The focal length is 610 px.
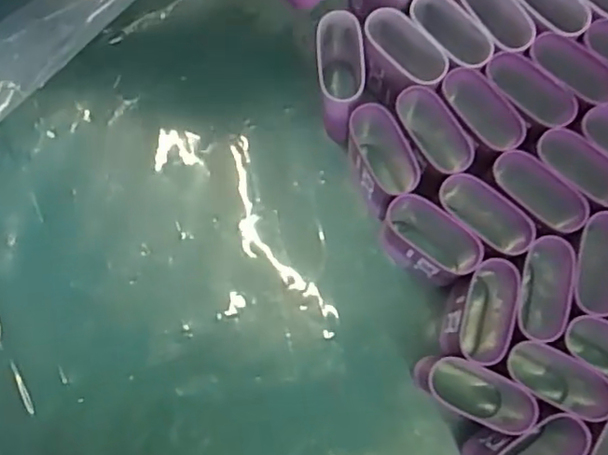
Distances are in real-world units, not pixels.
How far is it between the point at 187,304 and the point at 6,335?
0.241 feet

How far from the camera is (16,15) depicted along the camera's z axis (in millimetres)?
259

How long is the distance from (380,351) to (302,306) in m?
0.036

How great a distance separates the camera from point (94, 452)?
23.7cm

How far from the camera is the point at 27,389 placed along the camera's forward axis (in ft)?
0.787

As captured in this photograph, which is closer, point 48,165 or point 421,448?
point 421,448

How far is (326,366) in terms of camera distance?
247 millimetres

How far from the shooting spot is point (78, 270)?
0.823 ft

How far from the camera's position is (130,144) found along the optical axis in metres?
0.266

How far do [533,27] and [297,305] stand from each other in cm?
13.6

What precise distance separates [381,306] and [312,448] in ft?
0.203

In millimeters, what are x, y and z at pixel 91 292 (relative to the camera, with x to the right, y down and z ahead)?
(-86, 26, 249)

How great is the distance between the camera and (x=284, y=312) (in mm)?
250

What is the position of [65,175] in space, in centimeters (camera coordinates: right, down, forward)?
(-10.0, -2.2, 25.9)

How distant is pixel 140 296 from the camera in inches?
9.68

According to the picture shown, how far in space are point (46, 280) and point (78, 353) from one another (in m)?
0.034

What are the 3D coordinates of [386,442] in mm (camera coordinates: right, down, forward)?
(32, 83, 238)

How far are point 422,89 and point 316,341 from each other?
10.7 cm

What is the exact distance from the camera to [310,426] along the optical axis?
24.3 cm
